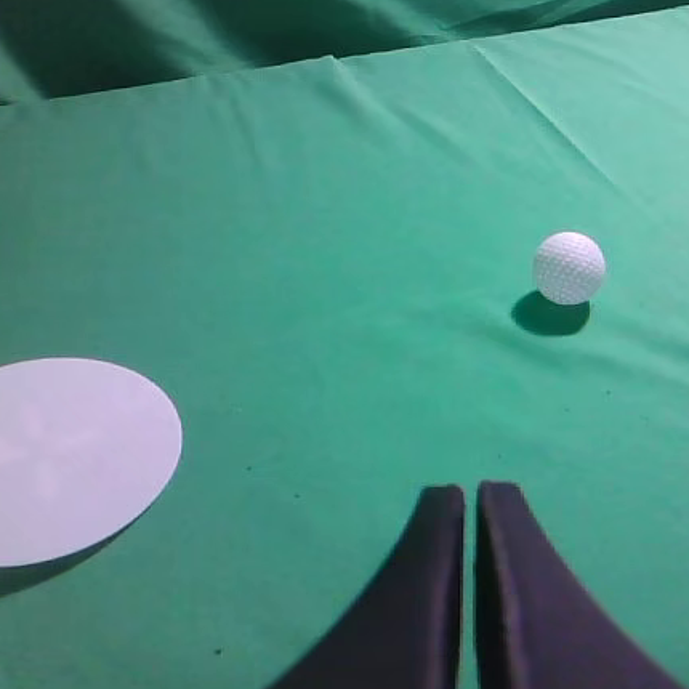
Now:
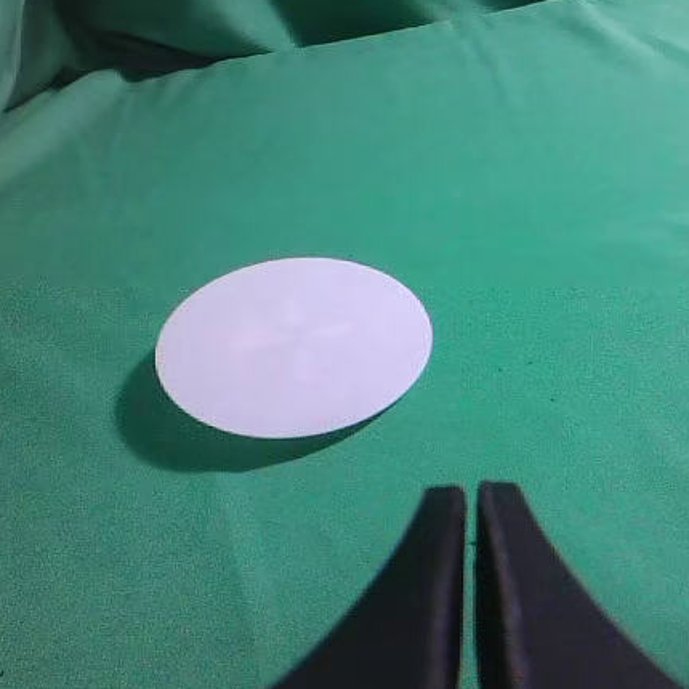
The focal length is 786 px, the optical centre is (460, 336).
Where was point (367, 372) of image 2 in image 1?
[115, 482]
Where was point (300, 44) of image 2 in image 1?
[44, 95]
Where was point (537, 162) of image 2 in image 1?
[290, 242]
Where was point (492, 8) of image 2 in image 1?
[249, 65]
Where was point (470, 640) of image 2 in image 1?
on the gripper
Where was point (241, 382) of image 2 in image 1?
out of view
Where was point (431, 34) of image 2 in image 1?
[187, 90]
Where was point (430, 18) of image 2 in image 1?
[185, 72]
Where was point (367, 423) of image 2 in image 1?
[115, 537]
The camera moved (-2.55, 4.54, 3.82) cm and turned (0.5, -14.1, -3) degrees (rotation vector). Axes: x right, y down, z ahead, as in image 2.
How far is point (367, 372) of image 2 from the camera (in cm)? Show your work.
Same point in image 1: (115, 482)
Lens distortion: small
Without the rotation = (115, 482) rotated by (-0.5, 14.1, 3) degrees = (320, 466)
Shift in y = 466 − 372 = 94 px
Pixels from centre = 466 − 336 = 130 px
Depth = (focal length × move down − pixels from centre × move ahead) / shift = (786 × 4.54 − 130 × 3.82) / 94 = (3568.44 − 496.6) / 94 = 3071.84 / 94 = 32.7 cm
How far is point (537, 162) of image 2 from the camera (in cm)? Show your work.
Same point in image 1: (290, 242)
Lens distortion: small
Without the rotation = (290, 242) rotated by (-0.5, 14.1, 3) degrees = (491, 247)
Shift in y = 247 − 162 = 85 px
Pixels from centre = 247 − 336 = -89 px
Depth = (focal length × move down − pixels from centre × move ahead) / shift = (786 × 4.54 − (-89) × 3.82) / 85 = (3568.44 − (-339.98)) / 85 = 3908.42 / 85 = 46.0 cm
